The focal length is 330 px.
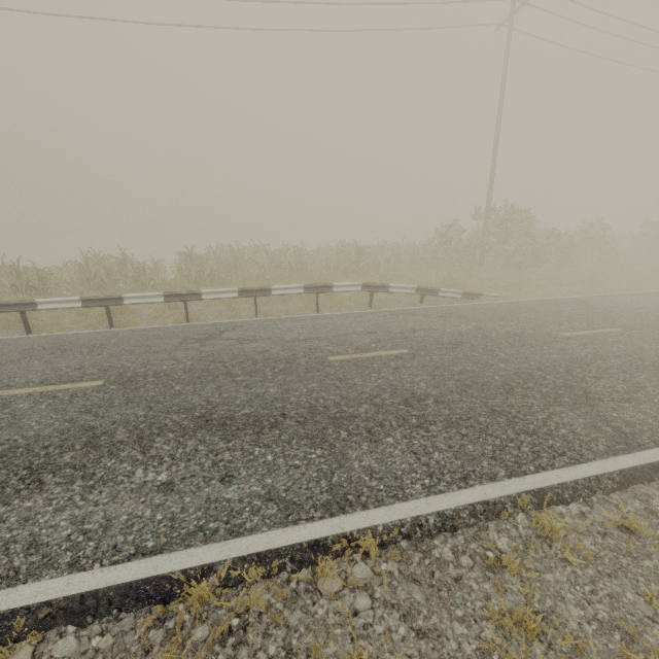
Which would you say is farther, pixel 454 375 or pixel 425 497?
pixel 454 375

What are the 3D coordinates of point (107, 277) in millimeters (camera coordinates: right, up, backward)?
(-8560, 2006, -12711)

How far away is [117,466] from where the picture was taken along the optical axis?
3934mm

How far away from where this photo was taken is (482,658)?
2.41 meters

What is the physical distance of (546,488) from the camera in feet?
12.2

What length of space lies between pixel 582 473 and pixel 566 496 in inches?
17.5

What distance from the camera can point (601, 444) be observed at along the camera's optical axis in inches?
172

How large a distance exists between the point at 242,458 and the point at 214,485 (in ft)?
1.52

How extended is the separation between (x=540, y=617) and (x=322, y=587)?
5.57 feet

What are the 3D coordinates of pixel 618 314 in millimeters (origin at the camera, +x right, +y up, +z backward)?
(8499, 439, -9695)

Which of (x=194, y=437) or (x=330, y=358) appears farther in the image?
(x=330, y=358)

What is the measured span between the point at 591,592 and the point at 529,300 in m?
10.8

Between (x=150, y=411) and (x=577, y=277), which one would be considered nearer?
(x=150, y=411)

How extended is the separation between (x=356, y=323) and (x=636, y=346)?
20.9 feet

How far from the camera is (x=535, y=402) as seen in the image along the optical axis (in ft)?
17.3

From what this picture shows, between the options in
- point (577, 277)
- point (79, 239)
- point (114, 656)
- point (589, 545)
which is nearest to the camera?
point (114, 656)

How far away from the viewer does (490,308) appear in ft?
34.8

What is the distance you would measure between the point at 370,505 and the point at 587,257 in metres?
23.9

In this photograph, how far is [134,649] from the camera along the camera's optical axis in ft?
8.07

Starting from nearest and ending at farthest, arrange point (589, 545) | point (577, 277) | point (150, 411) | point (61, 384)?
1. point (589, 545)
2. point (150, 411)
3. point (61, 384)
4. point (577, 277)
